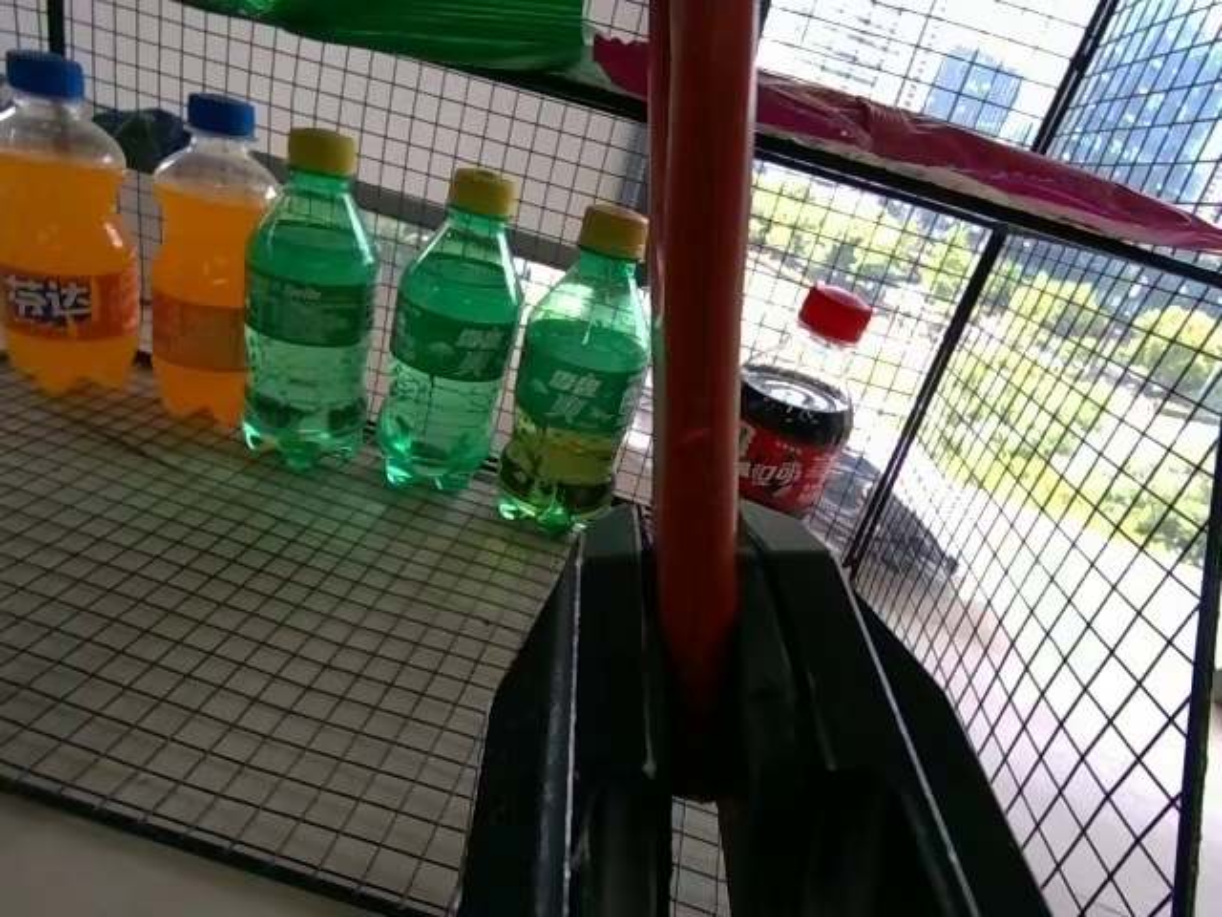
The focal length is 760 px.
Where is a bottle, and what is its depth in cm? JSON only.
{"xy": [461, 295], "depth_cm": 34.8}
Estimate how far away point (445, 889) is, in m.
0.210
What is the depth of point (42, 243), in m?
0.359
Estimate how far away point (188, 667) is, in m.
0.258
